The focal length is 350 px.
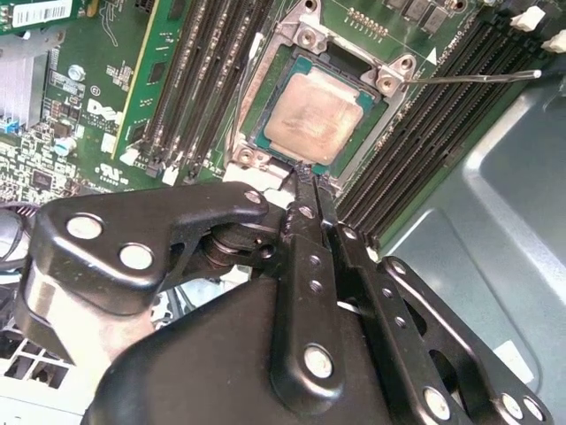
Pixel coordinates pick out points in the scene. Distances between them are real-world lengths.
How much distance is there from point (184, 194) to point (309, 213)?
1.85 inches

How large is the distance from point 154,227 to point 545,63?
203mm

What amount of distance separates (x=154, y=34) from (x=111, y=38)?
0.044 metres

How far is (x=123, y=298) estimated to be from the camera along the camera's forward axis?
0.208 feet

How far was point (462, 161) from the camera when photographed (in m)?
0.206

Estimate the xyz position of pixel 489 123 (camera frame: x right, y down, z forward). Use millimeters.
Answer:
(116, -48, 193)

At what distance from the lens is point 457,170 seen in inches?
8.16

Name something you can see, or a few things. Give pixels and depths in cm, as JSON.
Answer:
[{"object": "barcode sticker", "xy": [35, 13], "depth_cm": 12.1}, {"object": "motherboard", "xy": [80, 133], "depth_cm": 20.0}]

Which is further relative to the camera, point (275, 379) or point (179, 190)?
point (179, 190)

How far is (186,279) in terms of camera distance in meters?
0.102

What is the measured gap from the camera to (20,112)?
0.180 m

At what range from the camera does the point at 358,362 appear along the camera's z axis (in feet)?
0.245

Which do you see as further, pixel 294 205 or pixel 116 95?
pixel 116 95

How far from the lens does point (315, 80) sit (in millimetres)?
174

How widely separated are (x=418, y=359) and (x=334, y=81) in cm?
14.1

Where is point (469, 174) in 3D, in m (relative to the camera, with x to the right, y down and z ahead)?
(0.107, -0.020, 0.199)

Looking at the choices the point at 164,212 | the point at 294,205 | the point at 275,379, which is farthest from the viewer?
the point at 294,205

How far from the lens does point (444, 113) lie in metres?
0.189
